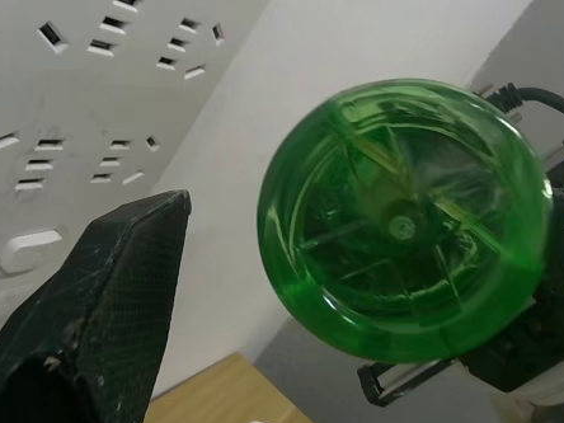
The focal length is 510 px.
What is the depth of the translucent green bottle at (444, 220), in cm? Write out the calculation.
Physical size ≈ 5.4 cm
Edge pixels: (258, 220), (548, 220)
Apparent size = 548 - 258 = 290 px
Depth = focal length · physical size / apparent size = 510 · 5.4 / 290 = 9.5 cm
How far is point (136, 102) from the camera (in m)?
0.148
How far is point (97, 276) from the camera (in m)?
0.066
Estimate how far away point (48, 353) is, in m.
0.058
